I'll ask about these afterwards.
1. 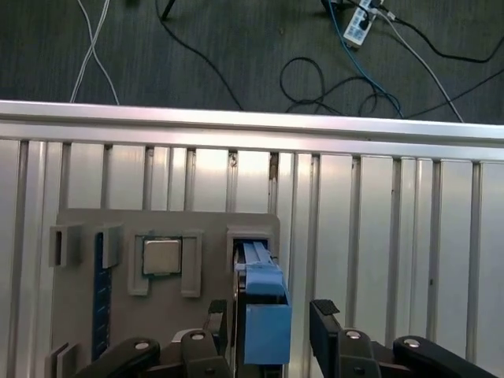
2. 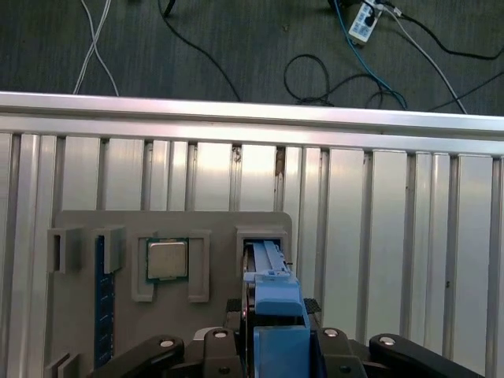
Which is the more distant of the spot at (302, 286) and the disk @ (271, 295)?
The spot at (302, 286).
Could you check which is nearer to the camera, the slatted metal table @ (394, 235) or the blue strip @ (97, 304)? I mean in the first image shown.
The blue strip.
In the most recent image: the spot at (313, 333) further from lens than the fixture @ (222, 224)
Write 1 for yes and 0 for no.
0
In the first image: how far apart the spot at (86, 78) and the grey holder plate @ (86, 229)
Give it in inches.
42.5 inches.
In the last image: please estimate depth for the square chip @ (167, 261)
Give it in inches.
10.4 inches.
